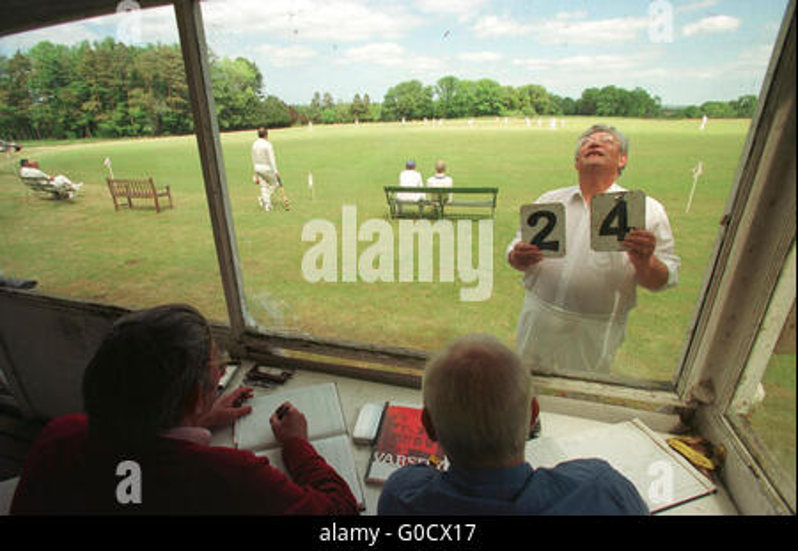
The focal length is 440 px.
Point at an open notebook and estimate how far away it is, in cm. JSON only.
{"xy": [628, 461], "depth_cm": 84.7}
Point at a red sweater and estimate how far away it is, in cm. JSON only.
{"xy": [174, 479], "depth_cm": 65.0}
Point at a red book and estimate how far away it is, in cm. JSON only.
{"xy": [403, 443], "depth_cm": 91.4}
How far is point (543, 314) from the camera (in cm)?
115.9
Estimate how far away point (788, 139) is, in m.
0.68
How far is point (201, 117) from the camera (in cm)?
106.6
